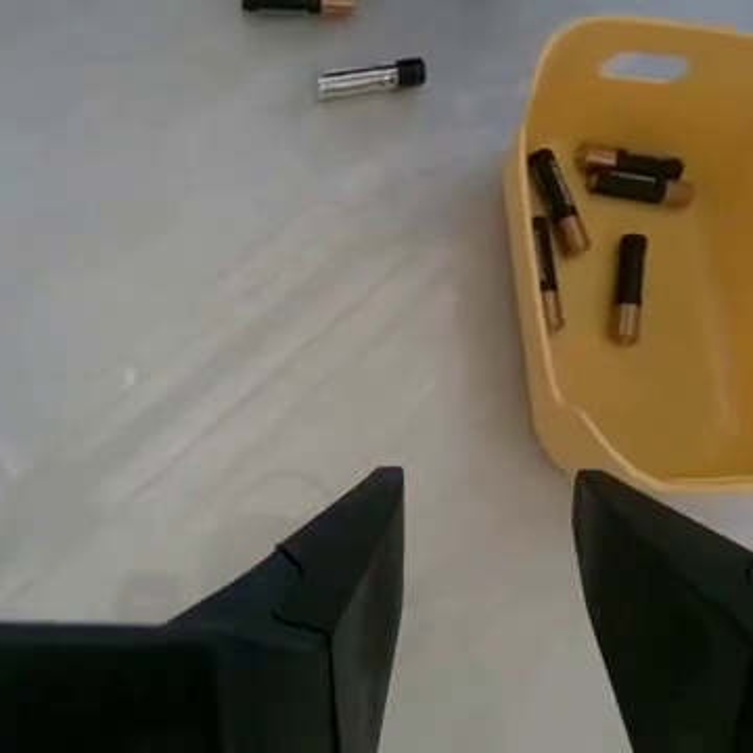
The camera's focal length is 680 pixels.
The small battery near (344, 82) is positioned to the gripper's left.
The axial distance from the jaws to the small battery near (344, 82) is 18.0 cm.
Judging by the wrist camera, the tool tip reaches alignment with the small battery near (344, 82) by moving up.
